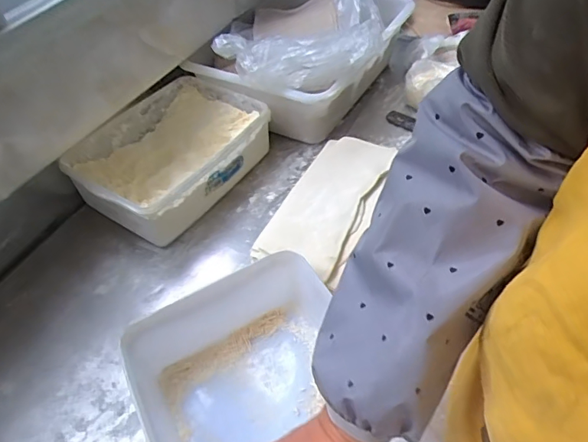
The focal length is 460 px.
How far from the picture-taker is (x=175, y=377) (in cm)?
51.7

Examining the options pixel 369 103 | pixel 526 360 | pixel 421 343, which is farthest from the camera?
pixel 369 103

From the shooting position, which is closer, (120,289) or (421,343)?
(421,343)

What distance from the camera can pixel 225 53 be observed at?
67.9cm

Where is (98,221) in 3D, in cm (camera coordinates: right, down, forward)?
(-28.9, 0.0, 67.9)

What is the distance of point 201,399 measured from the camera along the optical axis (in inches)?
19.83

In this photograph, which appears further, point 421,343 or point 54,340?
point 54,340

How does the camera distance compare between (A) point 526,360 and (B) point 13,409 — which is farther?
(B) point 13,409

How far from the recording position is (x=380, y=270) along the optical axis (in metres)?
0.301

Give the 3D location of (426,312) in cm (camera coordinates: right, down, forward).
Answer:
(7.9, 5.5, 27.3)

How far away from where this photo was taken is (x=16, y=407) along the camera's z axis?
0.513m

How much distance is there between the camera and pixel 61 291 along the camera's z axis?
621 mm

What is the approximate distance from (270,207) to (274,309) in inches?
7.35

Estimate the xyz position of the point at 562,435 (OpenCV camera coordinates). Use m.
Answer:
(0.123, 0.098, 0.209)

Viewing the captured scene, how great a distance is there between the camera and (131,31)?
2.108 ft

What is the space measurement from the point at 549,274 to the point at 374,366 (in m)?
0.119

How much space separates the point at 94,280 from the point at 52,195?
5.38 inches

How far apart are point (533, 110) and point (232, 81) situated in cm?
55.6

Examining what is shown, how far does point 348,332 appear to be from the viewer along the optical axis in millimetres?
313

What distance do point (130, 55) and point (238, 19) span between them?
0.859 ft

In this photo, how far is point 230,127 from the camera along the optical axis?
76.6 cm

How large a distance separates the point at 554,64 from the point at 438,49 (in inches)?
27.36

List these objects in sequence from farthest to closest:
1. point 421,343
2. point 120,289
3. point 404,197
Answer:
point 120,289 > point 404,197 > point 421,343
